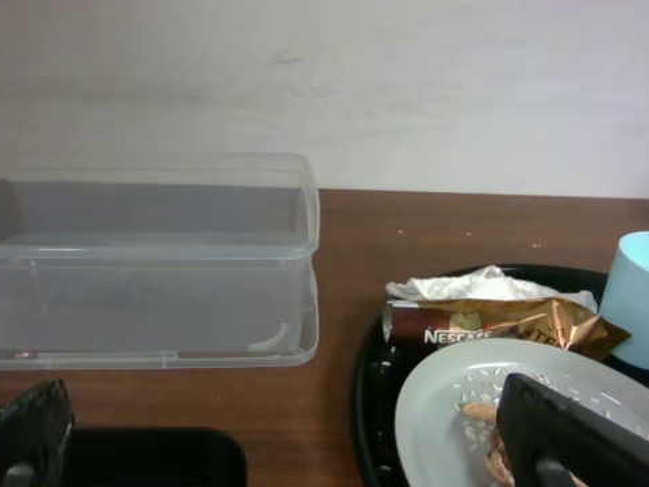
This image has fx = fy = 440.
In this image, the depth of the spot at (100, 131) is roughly 59 centimetres.
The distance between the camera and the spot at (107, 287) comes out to 28 centimetres.
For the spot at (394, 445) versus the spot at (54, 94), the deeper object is the spot at (54, 94).
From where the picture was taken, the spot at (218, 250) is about 27 centimetres away.
